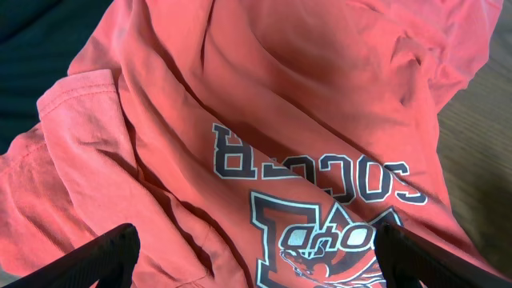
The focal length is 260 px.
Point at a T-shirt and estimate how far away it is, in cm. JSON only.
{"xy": [235, 133], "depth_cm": 23.2}
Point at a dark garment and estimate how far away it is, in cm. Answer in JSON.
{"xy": [46, 26], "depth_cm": 23.7}
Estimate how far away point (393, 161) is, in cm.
24.8
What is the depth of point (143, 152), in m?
0.20
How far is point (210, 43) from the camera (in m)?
0.24
